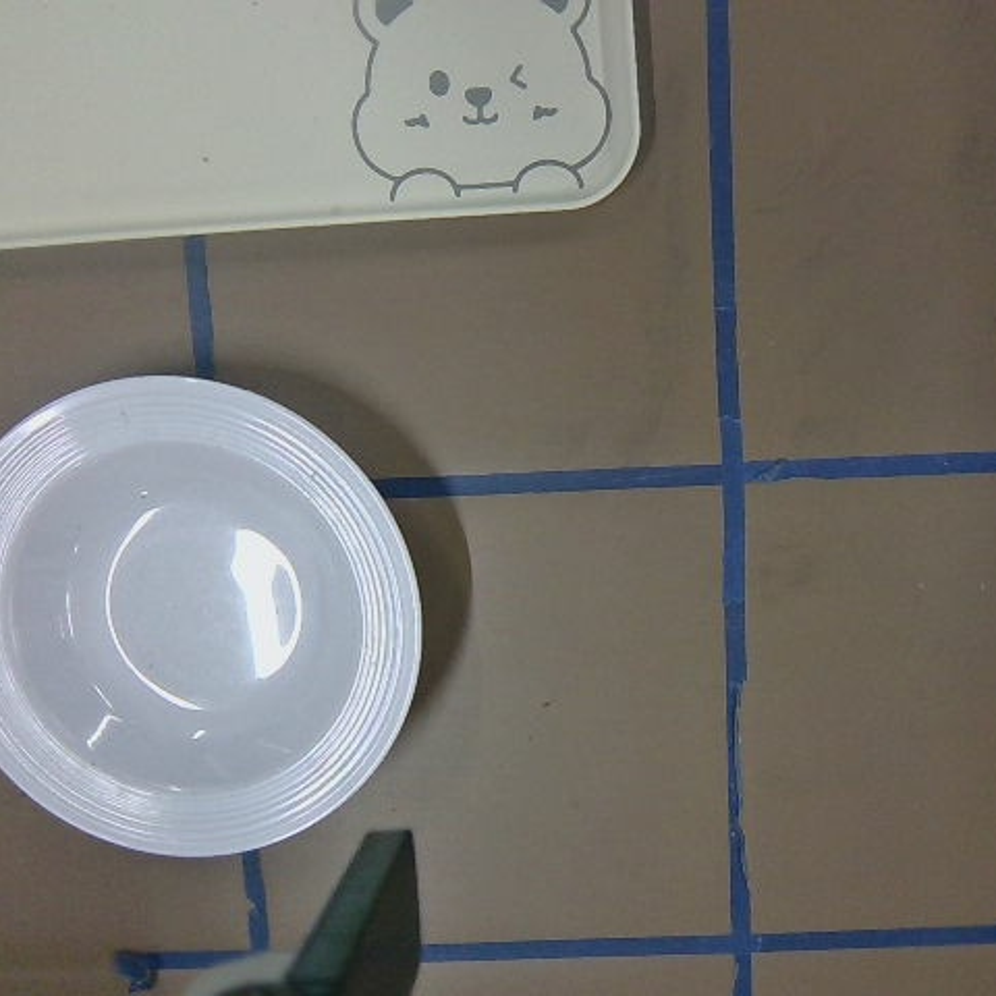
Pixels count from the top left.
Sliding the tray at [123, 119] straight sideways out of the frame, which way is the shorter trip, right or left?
left
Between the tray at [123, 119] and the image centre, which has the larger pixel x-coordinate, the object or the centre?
the centre
